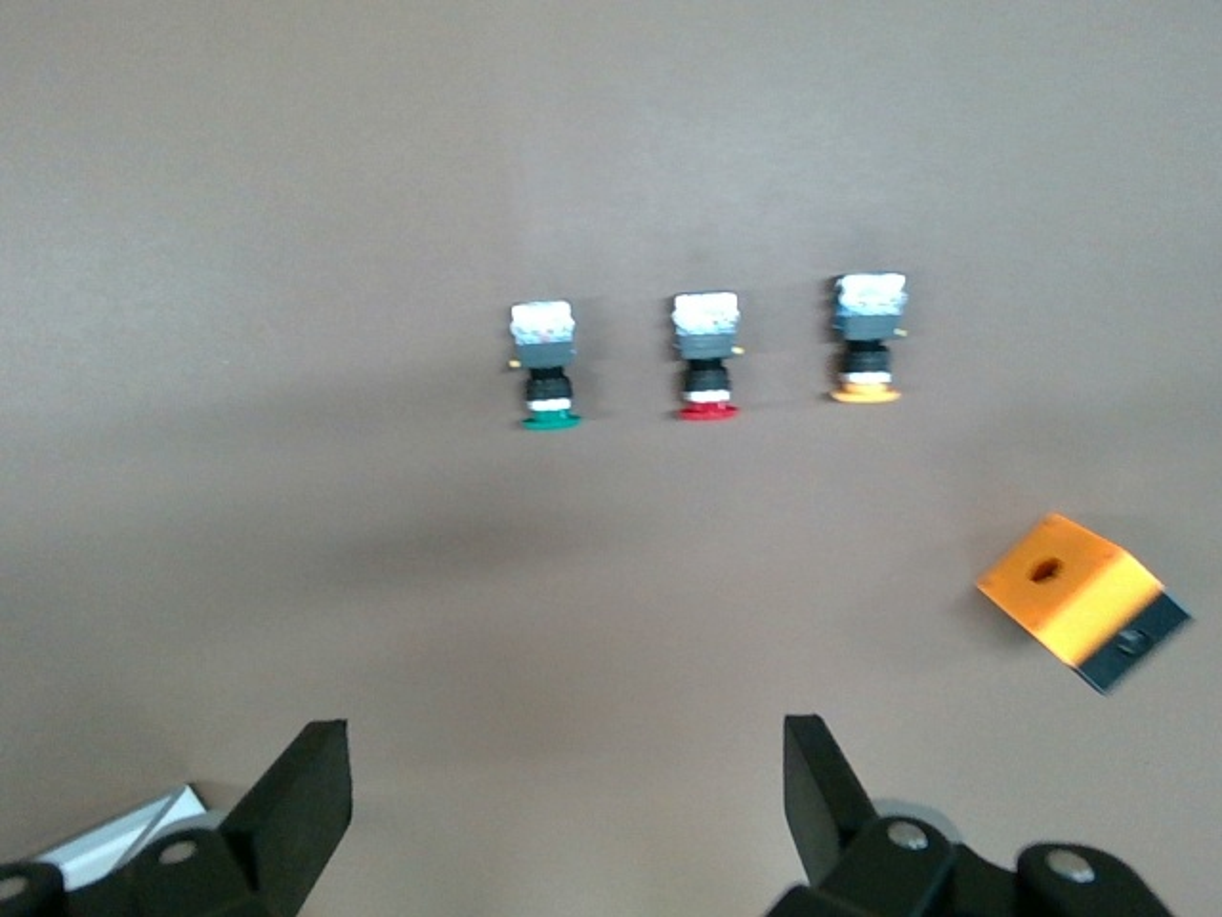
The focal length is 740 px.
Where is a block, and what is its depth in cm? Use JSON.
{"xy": [1079, 593], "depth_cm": 43.4}
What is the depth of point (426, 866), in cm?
56.4
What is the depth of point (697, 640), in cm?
51.7
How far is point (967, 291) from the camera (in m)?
0.458
